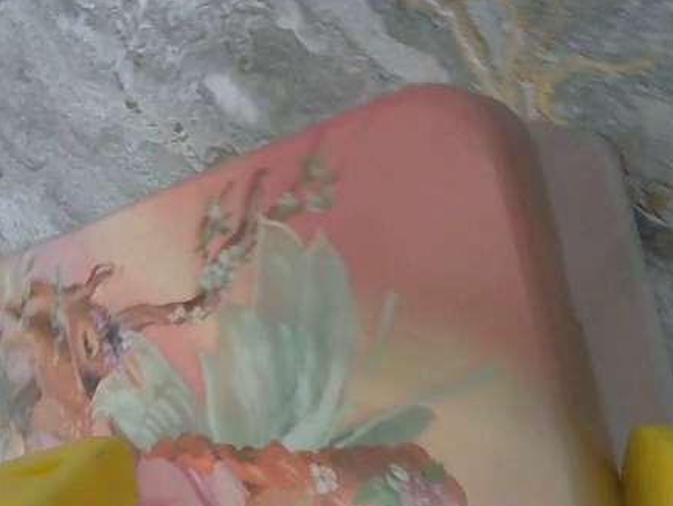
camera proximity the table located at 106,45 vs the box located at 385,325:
the box
